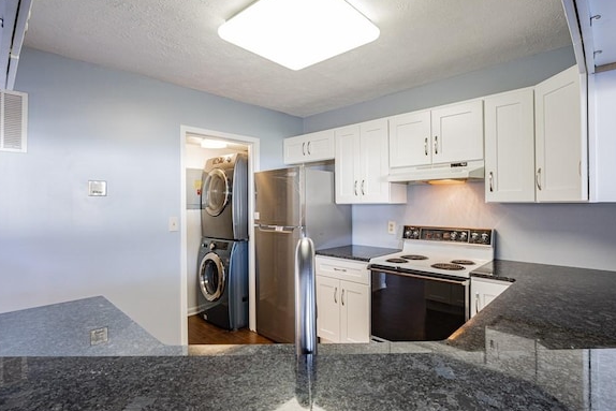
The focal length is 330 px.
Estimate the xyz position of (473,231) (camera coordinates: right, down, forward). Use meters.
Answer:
(1.34, 0.21, 2.61)

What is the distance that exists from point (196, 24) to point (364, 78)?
139 cm

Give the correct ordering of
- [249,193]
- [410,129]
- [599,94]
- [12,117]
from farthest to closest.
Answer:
[249,193], [410,129], [12,117], [599,94]

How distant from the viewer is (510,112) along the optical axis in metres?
2.19

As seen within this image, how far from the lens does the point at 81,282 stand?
232 cm

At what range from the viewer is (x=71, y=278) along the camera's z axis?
89.8 inches

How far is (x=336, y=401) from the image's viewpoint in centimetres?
51

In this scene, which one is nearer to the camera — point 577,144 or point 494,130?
point 577,144

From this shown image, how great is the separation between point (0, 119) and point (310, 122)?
8.88 ft

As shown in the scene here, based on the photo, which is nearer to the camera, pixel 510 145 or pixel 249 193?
pixel 510 145

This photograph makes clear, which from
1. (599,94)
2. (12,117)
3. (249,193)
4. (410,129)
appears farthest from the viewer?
(249,193)

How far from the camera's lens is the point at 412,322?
224 centimetres

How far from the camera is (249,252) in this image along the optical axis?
3.46 metres

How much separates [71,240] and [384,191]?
242 centimetres

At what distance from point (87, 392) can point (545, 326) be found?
1320 mm

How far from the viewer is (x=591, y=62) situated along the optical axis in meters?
1.50

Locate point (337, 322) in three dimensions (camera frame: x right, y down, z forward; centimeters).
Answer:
(26, 102, 280)

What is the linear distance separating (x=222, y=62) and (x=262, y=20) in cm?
78

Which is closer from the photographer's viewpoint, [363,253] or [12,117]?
[12,117]

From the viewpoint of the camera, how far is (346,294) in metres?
2.73

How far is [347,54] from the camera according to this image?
2300 millimetres

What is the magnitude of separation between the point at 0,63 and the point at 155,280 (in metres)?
1.99

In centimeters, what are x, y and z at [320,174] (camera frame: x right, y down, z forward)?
(12, -30, 318)
